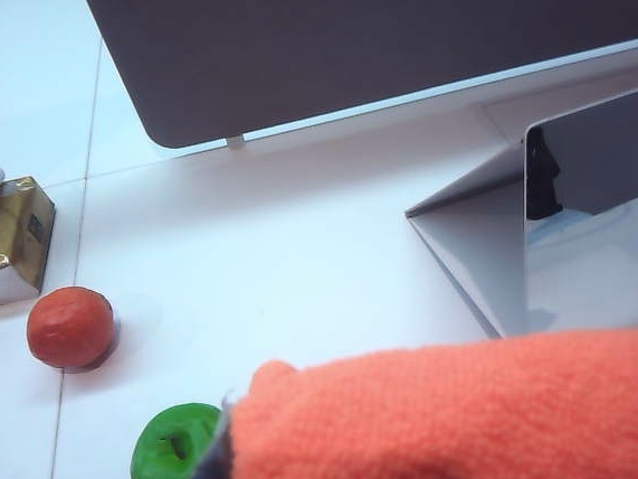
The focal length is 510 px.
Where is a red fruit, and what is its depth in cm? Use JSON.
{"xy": [70, 322], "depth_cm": 44.1}
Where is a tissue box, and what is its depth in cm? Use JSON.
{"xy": [3, 272], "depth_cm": 51.6}
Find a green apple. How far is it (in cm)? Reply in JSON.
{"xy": [172, 444], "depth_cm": 35.7}
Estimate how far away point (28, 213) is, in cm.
56.8
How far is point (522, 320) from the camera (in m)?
0.441
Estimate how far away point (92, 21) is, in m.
0.984
